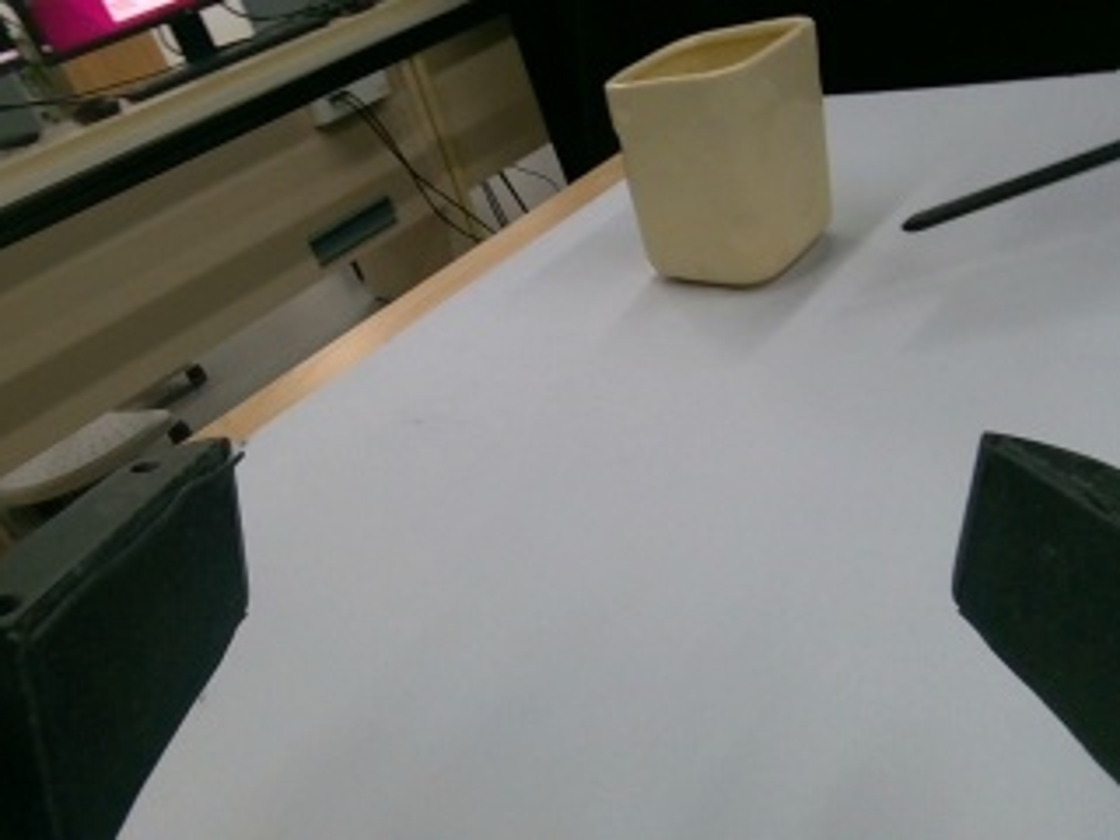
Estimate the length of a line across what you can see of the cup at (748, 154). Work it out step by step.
True size ≈ 9.6 cm
Opposite edges: (628, 177), (824, 140)
Size in pixels = √((824 - 628)² + (177 - 140)²) = 199 px
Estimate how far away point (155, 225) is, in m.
1.331
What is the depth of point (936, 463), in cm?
25.6
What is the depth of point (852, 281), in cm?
36.6
